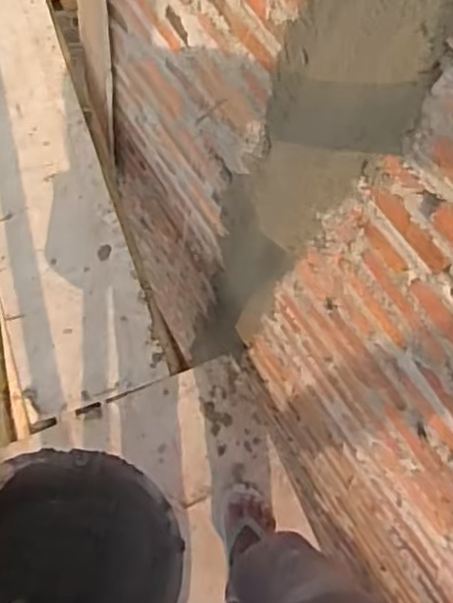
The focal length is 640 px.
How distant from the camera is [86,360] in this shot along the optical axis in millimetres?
1567

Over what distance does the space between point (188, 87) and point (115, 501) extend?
2.638 feet

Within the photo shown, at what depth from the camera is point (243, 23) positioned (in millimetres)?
968

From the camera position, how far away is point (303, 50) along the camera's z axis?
862 millimetres

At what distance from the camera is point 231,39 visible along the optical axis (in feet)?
3.331

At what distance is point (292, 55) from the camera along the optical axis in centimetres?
90.0

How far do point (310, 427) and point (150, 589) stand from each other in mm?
1061

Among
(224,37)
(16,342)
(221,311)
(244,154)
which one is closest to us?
(224,37)

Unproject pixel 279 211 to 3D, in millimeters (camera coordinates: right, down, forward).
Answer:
(96, -175, 1221)

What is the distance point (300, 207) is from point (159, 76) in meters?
0.519

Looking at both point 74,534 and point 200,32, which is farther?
point 200,32

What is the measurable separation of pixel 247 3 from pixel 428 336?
22.72 inches

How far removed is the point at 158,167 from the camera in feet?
6.008

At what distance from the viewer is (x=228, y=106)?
118.0cm

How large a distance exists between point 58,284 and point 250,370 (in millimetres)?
724

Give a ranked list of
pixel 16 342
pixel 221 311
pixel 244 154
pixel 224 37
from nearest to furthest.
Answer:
pixel 224 37 < pixel 244 154 < pixel 16 342 < pixel 221 311

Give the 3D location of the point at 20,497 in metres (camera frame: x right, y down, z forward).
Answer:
(-0.261, 0.238, 0.837)

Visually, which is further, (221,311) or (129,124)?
(221,311)

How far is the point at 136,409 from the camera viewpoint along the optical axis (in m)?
1.561

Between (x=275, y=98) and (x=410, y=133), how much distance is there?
273mm

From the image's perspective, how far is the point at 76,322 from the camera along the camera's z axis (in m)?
1.577

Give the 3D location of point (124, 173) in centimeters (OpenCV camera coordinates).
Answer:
(-35.6, -45.1, 219.2)

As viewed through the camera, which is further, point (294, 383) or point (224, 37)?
point (294, 383)
